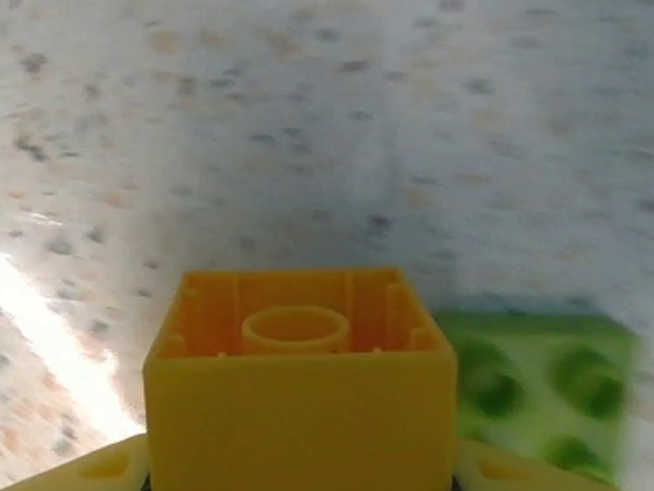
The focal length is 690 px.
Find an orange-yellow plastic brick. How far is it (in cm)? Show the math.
Position in the image: (302, 386)
Edges: (149, 450), (453, 450)
Apparent span = 453 - 149 = 304 px
True span ≈ 3.1 cm
Depth = focal length · true span / apparent span = 690 · 3.1 / 304 = 7.0 cm
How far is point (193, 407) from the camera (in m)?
0.068
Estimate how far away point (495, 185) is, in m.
0.108
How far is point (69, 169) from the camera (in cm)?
10.6
